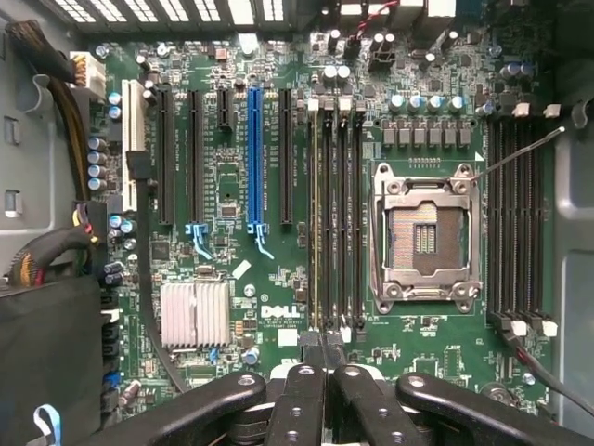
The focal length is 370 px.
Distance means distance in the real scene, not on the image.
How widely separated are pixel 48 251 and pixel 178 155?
10.1cm

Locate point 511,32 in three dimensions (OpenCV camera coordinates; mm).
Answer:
(150, -136, 251)

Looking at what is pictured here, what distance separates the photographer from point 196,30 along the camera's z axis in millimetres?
247

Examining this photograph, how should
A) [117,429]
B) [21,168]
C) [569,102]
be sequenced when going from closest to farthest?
[117,429], [21,168], [569,102]

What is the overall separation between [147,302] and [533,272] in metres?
0.266

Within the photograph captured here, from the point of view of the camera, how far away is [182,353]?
0.825 ft

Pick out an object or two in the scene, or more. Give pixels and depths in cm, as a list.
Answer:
- open processor socket (425,237): 25.0 cm
- finned silver heatsink (195,315): 24.4 cm

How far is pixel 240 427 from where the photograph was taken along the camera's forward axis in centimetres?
9.4

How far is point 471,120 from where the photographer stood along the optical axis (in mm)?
251

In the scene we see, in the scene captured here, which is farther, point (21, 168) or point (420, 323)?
point (420, 323)

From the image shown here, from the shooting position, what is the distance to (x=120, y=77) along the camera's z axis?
0.819 feet

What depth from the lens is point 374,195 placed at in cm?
23.7

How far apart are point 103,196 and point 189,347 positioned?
12.0cm

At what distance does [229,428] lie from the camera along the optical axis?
0.307ft

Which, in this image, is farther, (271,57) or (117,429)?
(271,57)

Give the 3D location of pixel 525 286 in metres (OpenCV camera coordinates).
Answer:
(0.158, 0.041, 0.250)

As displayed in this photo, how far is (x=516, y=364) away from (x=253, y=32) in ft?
0.971

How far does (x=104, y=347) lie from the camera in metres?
0.245
